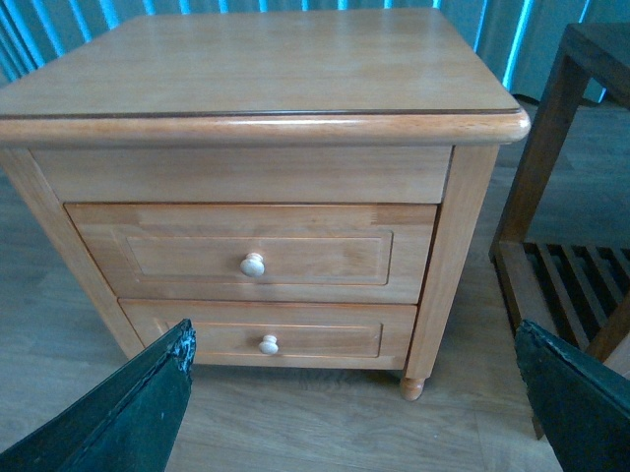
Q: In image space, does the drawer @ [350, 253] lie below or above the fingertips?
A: above
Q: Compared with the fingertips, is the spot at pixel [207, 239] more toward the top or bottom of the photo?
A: top
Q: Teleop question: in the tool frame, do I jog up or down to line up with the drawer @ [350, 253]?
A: down
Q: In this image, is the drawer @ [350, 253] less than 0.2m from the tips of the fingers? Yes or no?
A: no
